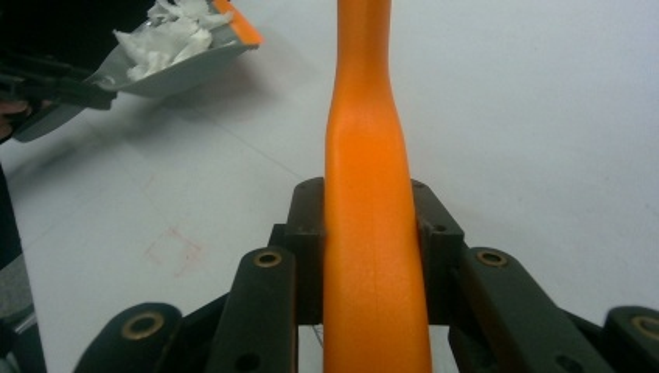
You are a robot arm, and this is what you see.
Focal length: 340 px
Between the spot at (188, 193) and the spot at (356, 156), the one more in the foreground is the spot at (356, 156).
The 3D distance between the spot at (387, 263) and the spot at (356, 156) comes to 3 centimeters.
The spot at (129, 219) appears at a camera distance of 28 centimeters.
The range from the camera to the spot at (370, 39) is 11 centimeters.
